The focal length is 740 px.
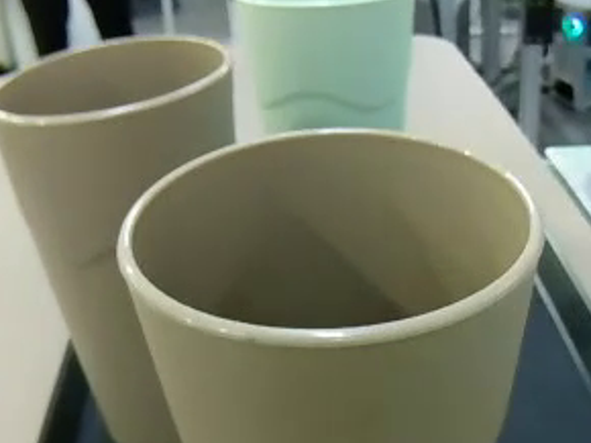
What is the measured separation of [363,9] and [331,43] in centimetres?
2.1

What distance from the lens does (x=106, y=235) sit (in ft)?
0.773

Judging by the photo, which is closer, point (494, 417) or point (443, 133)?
point (494, 417)

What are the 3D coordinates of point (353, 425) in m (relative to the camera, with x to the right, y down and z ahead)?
(0.010, 0.035, 0.124)

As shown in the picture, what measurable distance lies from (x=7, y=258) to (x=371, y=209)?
34.7 cm

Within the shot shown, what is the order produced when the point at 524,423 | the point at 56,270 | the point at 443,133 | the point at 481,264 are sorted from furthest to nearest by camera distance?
1. the point at 443,133
2. the point at 524,423
3. the point at 56,270
4. the point at 481,264

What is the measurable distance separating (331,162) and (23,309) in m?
0.289

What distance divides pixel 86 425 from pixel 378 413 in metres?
0.236

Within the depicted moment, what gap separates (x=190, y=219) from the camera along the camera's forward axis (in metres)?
0.175

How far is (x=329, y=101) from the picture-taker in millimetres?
336

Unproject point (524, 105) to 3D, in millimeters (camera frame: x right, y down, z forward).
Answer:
(679, -358, 2142)

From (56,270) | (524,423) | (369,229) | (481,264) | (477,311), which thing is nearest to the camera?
(477,311)

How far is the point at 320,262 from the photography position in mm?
198

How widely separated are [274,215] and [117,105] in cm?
12.6

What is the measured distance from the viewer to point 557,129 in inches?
102.52

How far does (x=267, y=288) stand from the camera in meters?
0.196

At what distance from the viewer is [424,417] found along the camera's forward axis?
12.6cm

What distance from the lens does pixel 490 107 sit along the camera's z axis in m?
0.635

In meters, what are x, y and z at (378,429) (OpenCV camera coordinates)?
(0.014, 0.036, 0.125)

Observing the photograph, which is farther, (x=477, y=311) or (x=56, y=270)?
(x=56, y=270)

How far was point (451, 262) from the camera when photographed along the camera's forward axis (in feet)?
0.601

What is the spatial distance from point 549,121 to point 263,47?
255.0 cm

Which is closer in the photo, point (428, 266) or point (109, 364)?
point (428, 266)
